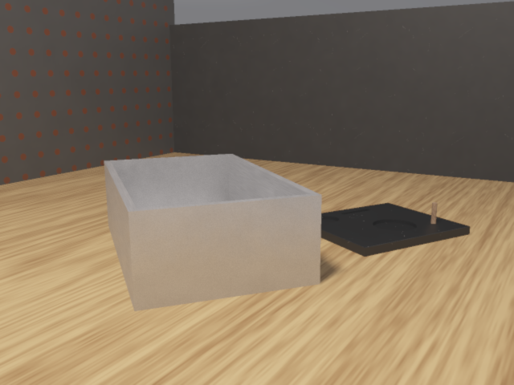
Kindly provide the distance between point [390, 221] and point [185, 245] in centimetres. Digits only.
33

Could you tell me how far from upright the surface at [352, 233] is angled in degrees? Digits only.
90

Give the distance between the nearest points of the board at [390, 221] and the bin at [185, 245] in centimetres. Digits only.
5

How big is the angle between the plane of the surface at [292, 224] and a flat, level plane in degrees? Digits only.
90

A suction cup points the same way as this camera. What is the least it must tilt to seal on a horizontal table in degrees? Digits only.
78

